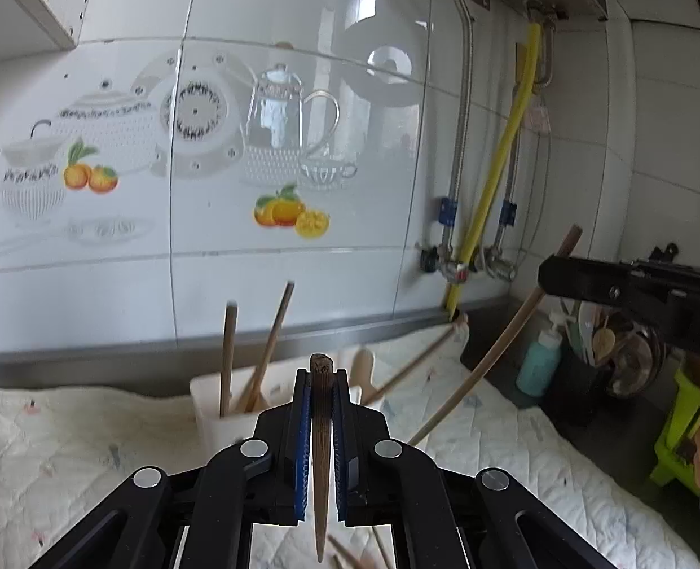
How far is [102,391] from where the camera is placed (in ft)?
1.07

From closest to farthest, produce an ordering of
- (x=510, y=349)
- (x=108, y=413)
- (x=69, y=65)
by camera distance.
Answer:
(x=69, y=65) < (x=108, y=413) < (x=510, y=349)

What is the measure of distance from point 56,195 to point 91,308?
141 millimetres

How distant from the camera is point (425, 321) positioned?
0.58m

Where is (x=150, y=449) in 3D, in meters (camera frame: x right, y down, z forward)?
(-0.242, 0.203, 0.341)

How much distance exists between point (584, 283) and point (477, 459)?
0.37m

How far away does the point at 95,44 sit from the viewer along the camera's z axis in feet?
0.74

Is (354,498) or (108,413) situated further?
(108,413)

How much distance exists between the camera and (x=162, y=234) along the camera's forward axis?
346 millimetres

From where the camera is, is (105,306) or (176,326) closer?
(105,306)

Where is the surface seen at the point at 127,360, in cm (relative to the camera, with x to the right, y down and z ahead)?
(-26.5, 9.1, 34.7)

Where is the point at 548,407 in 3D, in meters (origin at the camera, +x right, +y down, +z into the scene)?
(0.374, 0.225, 0.543)

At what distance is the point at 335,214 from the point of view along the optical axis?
1.475 feet

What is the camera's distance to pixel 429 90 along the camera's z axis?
0.45 metres

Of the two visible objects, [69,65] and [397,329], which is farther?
[397,329]

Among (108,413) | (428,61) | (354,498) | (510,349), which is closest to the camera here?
(354,498)

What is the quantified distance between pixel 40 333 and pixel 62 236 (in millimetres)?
131

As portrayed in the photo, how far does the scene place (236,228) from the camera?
0.39 m

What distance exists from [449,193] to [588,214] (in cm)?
31.0

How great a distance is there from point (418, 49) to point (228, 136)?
30.3cm

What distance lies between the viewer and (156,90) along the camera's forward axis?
0.28 metres

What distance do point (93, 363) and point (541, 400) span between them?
720 millimetres

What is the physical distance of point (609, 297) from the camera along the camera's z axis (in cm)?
11.9
